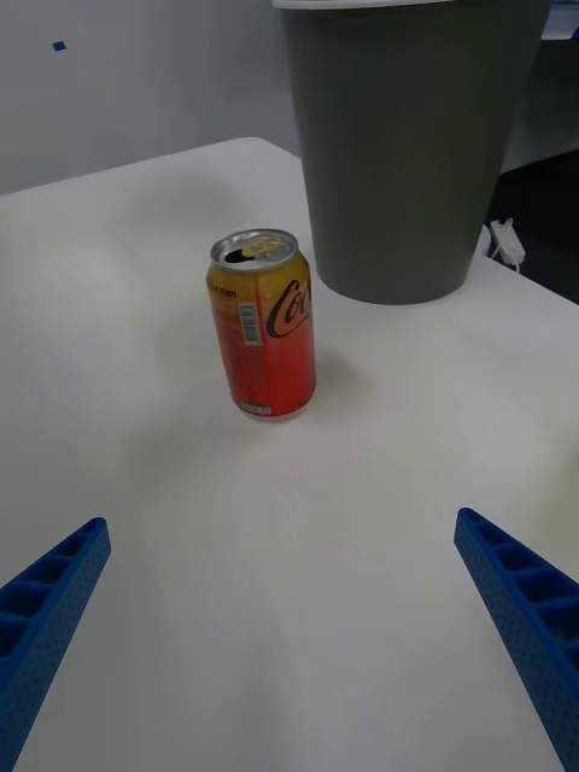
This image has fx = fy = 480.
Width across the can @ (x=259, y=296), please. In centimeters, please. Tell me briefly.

About 6.1 centimeters across.

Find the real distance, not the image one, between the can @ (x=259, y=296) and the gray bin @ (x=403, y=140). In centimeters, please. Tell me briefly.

Approximately 17.5 centimeters.

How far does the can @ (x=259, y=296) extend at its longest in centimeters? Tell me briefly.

Approximately 12.8 centimeters.

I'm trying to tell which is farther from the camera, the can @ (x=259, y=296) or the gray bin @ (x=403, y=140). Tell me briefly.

The gray bin.

